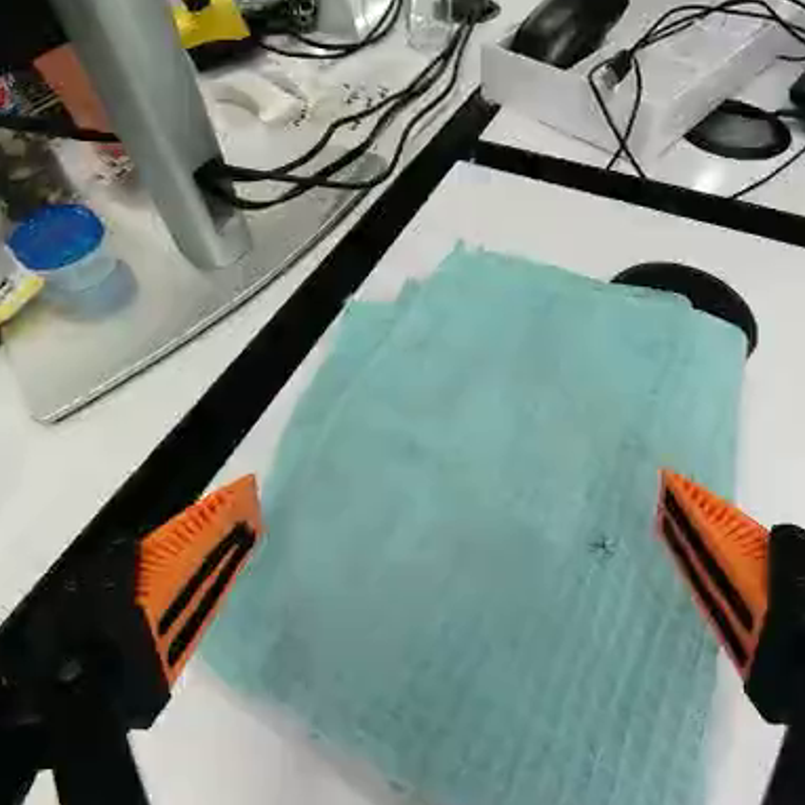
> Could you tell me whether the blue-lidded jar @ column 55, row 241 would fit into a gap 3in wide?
yes
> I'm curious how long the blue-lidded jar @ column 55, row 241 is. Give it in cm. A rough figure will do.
9cm
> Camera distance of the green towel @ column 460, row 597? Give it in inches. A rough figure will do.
7in
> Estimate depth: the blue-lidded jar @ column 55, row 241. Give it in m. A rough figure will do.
0.35m
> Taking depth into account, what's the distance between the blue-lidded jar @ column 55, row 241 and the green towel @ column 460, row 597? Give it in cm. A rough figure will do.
37cm
